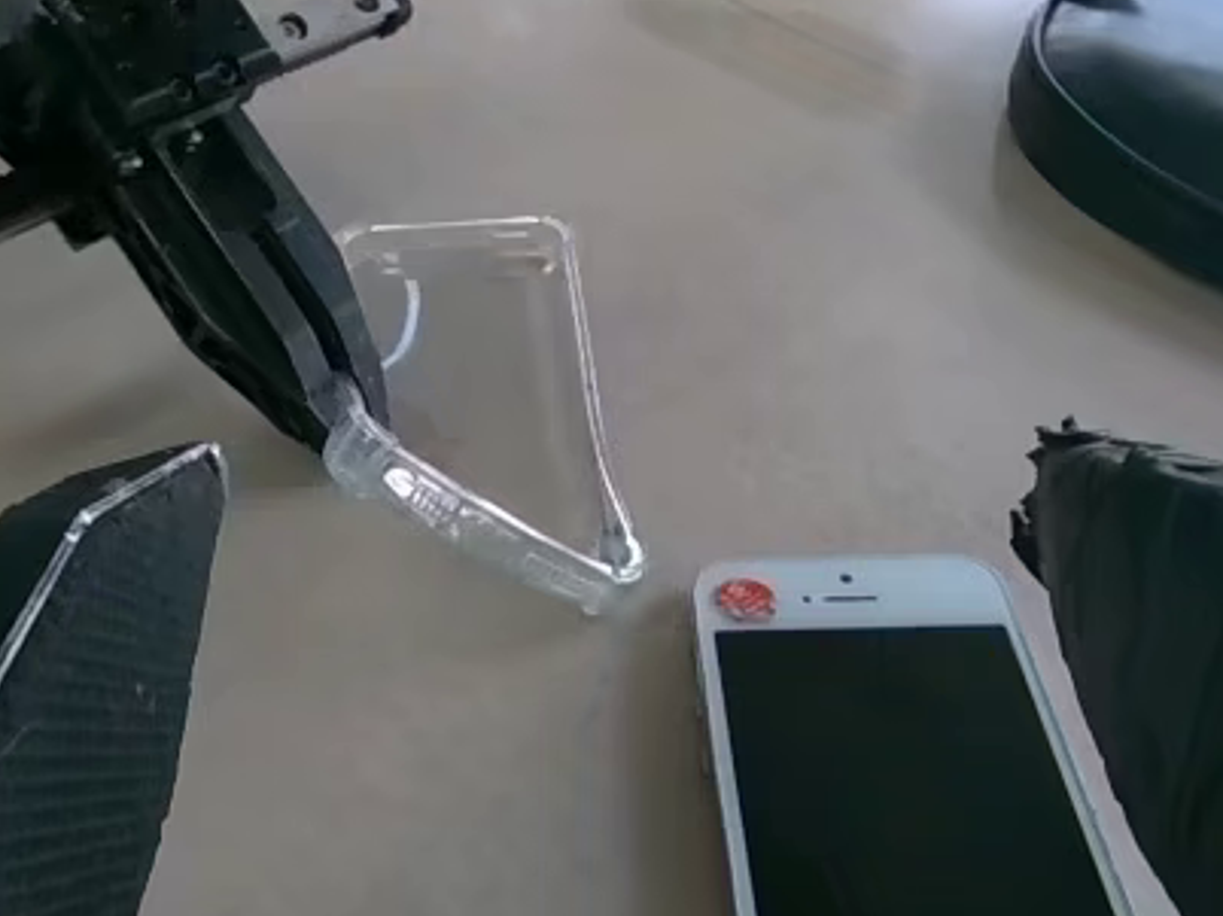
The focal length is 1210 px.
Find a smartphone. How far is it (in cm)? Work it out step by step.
Position in the image: (941, 847)
Edges: (729, 876), (1096, 822)
Size in the image = √((1096 − 729)² + (876 − 822)²) = 371 px
Actual size ≈ 5.8 cm
Depth = focal length × actual size ÷ size in the image = 1210 × 5.8 ÷ 371 = 18.9 cm
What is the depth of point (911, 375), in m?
0.27
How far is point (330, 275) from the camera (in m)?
0.24
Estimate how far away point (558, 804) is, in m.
0.19
